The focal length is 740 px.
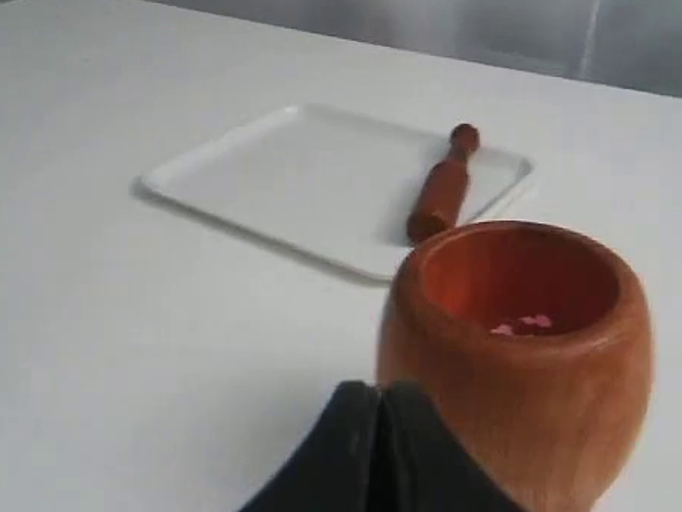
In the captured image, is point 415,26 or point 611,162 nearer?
point 611,162

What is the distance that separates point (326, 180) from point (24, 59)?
45.7 centimetres

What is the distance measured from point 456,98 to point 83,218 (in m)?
0.347

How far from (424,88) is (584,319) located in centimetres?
47.3

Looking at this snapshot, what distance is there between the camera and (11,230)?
52.8 cm

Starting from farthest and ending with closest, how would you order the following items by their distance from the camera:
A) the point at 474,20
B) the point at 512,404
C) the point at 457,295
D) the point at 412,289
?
the point at 474,20
the point at 457,295
the point at 412,289
the point at 512,404

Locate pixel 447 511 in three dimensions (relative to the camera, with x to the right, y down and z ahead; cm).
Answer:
(1.1, 2.6, 7.6)

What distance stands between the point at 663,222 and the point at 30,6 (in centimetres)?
88.0

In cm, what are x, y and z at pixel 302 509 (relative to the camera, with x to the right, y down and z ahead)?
(-0.4, 2.6, 7.7)

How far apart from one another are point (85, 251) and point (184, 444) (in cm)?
19.8

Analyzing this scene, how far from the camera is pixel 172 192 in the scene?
566 mm

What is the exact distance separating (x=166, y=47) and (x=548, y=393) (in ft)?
2.406

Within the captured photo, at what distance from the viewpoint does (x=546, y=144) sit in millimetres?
600

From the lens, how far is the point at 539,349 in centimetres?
23.2

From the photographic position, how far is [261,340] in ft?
1.349

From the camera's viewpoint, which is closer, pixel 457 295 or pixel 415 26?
pixel 457 295

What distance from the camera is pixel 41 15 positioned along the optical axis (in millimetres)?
986

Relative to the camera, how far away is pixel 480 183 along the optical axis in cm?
54.9

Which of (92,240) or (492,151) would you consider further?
(492,151)

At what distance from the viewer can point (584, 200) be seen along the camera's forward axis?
0.521 metres

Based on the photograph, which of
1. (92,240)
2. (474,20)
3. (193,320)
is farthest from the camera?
(474,20)

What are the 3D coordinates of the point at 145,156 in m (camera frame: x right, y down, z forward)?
(-0.160, -0.082, 0.620)

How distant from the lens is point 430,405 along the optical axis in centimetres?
10.3
